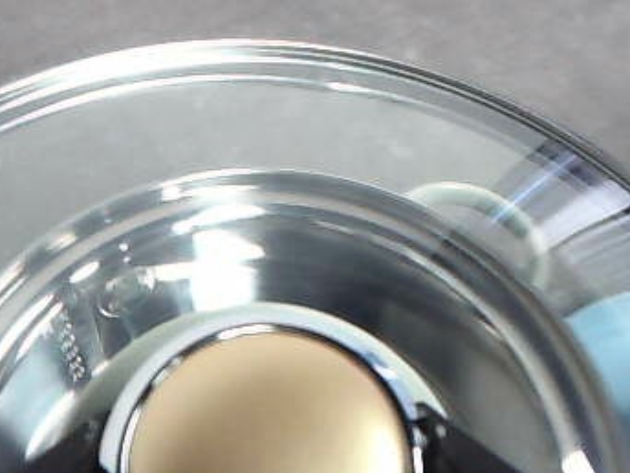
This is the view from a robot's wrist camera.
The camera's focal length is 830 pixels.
A string stretched from the spot at pixel (502, 253) to the spot at pixel (590, 189) would measure 2 centimeters.
The real-world distance between the spot at pixel (112, 92) and the spot at pixel (277, 391) is approximately 10 centimeters.
Between the spot at pixel (86, 6) and the spot at pixel (590, 189), the one lying at greater depth is the spot at pixel (86, 6).
